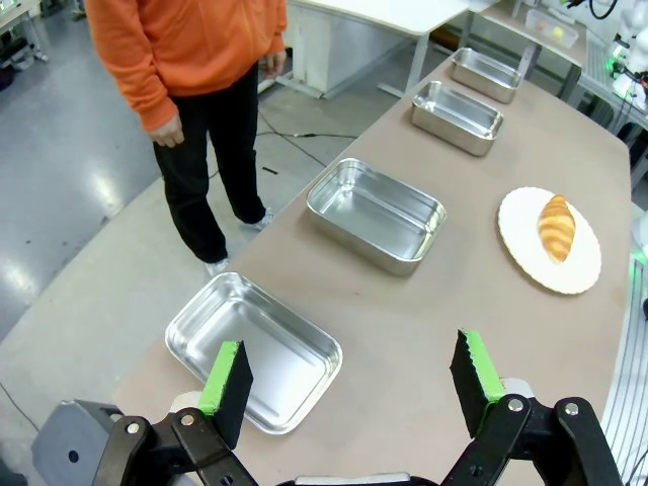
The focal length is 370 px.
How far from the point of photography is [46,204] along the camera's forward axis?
169.3cm

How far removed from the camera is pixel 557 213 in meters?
0.55

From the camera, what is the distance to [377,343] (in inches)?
18.14

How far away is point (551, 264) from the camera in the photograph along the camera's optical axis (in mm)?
533

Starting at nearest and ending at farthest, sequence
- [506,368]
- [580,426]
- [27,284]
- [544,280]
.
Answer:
[580,426] → [506,368] → [544,280] → [27,284]

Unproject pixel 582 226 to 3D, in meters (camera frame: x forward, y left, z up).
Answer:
(0.580, -0.495, 0.042)

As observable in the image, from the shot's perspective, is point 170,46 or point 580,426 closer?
point 580,426

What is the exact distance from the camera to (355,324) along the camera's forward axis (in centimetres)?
47.3

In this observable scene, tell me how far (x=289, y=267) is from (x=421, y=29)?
37.94 inches

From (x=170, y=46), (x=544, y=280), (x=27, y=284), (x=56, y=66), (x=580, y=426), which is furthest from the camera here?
(x=56, y=66)

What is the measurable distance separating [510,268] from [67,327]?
5.551ft

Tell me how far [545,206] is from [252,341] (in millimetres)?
566

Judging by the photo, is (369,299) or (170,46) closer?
(369,299)

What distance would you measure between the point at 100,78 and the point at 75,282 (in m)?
1.93

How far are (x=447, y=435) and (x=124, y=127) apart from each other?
2.42 meters

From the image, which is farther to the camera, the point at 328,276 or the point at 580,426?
the point at 328,276

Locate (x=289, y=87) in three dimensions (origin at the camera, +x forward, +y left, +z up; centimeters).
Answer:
(231.4, 23.4, 108.5)

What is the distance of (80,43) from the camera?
285.4 centimetres

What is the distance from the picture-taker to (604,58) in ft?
5.52

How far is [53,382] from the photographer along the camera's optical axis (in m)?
1.20

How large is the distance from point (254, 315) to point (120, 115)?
2309 mm

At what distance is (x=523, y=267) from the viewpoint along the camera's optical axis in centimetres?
52.0

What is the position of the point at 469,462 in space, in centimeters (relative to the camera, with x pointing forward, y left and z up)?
(7.0, -3.4, -5.0)
